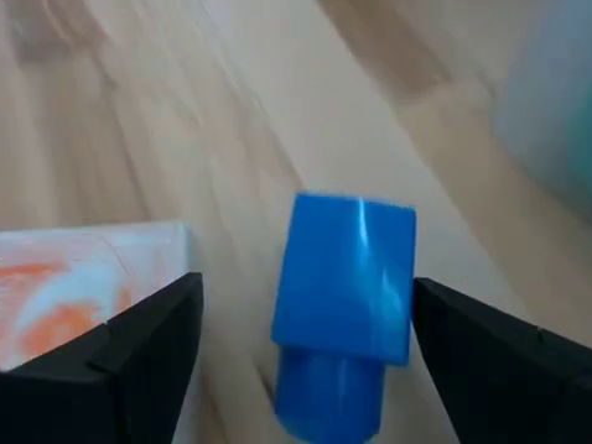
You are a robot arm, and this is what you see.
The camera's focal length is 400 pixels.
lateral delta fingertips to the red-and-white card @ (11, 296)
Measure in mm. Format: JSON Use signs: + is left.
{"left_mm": 85}
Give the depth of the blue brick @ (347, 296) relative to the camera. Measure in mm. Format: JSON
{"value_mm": 94}
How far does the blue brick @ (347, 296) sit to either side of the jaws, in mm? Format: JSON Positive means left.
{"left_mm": -7}
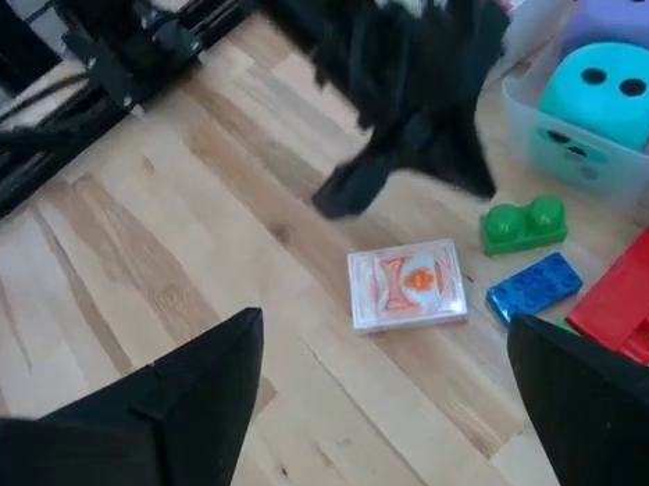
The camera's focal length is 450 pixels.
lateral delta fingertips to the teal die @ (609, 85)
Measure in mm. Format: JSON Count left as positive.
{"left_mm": -181}
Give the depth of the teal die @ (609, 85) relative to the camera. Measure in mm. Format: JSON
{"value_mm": 326}
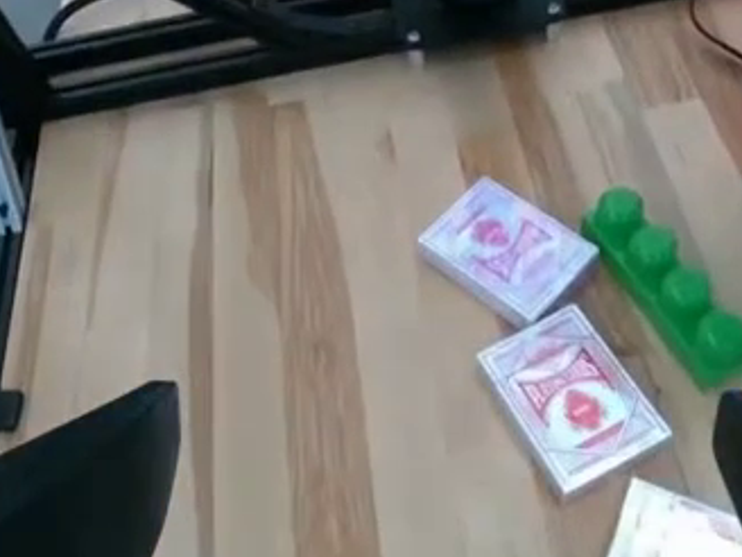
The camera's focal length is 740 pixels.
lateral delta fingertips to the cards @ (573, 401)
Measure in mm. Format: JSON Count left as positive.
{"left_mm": -90}
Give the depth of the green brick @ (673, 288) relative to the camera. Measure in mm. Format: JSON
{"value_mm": 403}
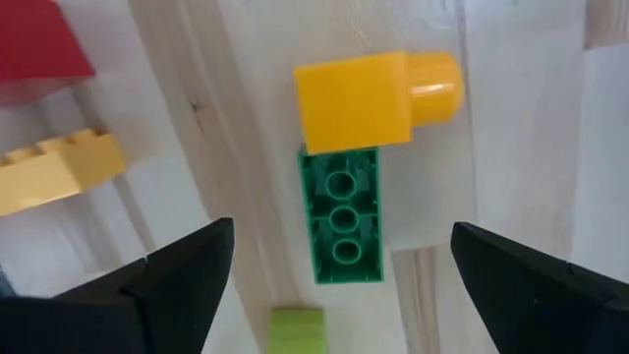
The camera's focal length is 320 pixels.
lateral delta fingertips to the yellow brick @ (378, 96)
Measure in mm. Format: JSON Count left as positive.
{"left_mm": -11}
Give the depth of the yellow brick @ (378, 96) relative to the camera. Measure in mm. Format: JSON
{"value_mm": 109}
